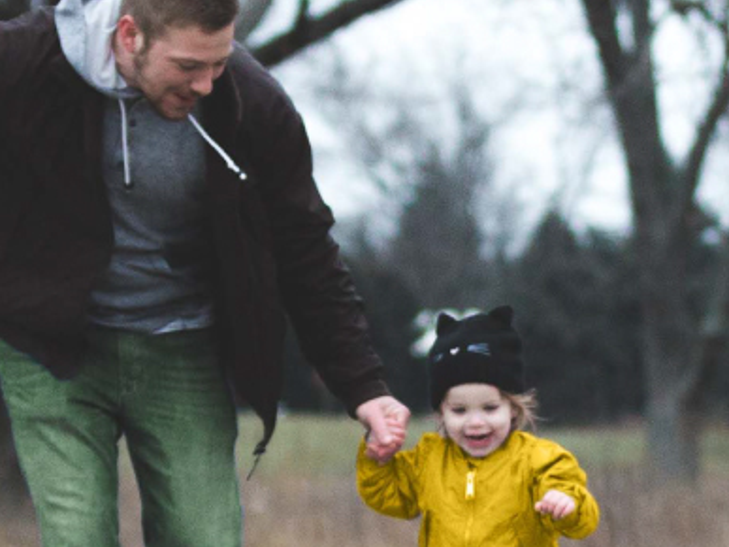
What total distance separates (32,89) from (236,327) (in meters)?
0.68

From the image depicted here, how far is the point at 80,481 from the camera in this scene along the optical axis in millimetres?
9725

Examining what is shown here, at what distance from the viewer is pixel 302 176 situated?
1009 centimetres

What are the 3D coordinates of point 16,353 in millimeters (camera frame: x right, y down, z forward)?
(-750, 172, 9891)

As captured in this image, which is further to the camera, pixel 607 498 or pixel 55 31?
pixel 607 498

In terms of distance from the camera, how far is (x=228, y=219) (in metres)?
9.73

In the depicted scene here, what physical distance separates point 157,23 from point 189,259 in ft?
2.82

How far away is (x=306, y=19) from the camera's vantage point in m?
39.0

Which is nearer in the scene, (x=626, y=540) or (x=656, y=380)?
(x=626, y=540)

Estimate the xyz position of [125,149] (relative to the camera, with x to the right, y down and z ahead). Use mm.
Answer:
(-504, -260, 9701)

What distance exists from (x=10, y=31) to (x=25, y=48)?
95 millimetres

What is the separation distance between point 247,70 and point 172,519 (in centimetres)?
97

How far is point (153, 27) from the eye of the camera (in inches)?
363

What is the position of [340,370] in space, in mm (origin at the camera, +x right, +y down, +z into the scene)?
(-54, 215, 10186)

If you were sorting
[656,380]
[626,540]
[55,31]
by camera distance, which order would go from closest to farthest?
[55,31] → [626,540] → [656,380]

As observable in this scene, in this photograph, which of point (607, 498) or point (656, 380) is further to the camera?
point (656, 380)

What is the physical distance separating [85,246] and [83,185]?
5.1 inches

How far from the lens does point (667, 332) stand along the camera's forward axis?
56746 millimetres

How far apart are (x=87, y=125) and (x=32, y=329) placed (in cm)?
44

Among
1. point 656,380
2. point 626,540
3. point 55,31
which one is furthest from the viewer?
point 656,380

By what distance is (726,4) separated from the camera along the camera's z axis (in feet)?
104

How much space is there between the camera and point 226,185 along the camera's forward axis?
9728mm

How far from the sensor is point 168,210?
9.83 meters
